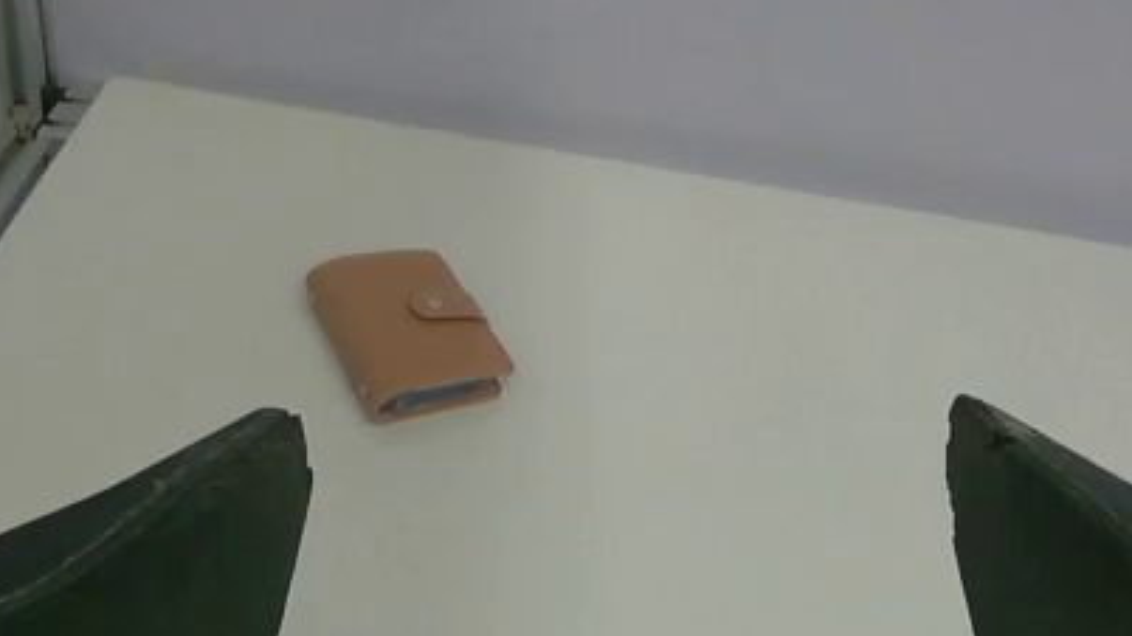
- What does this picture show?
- It shows a brown wallet-like case lying on a white tabletop, with two dark gripper fingers at the lower edges of the view.
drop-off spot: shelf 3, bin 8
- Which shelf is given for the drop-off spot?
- The drop-off spot is on shelf 3.
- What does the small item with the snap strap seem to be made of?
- It seems to be made of leather or a leather-like material.
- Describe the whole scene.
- A small brown wallet-like case with a snap strap lies closed on a plain white surface, left of the middle of the view. Two dark gripper fingers reach in from the lower left and lower right corners. Behind the surface is a plain, pale greyish-purple background.
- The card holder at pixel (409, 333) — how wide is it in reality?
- 0.080 meters
